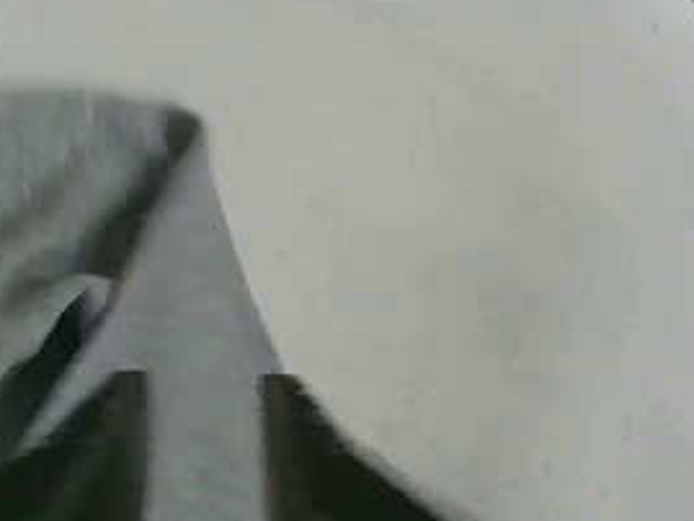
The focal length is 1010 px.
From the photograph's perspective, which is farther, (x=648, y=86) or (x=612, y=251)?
(x=648, y=86)

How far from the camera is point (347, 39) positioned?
340 mm

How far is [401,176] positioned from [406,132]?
0.02 metres

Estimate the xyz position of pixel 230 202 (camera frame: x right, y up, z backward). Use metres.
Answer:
(-0.035, 0.017, -0.295)

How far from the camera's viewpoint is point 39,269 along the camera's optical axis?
0.24 metres

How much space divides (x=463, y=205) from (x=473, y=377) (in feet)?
0.22

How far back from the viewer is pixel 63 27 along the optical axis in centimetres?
25.0

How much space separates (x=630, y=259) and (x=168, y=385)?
0.30 metres

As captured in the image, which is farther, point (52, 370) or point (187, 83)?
point (187, 83)

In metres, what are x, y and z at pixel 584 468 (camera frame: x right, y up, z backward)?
(0.104, -0.092, -0.458)

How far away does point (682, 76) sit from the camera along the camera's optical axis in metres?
0.56

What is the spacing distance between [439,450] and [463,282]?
6.4 centimetres

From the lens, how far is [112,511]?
0.401ft

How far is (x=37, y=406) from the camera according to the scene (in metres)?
0.24

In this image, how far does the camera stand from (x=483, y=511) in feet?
1.29

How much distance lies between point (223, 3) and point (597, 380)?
26.4 cm

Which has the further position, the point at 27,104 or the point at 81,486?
the point at 27,104

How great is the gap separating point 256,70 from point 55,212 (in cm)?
8.7

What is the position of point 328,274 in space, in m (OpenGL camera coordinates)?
(-0.006, -0.005, -0.328)

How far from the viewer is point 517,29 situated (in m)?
0.43

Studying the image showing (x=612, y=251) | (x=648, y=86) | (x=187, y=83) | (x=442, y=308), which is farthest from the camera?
(x=648, y=86)

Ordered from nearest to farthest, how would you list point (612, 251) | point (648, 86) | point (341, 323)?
1. point (341, 323)
2. point (612, 251)
3. point (648, 86)

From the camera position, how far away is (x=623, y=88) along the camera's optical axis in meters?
0.50
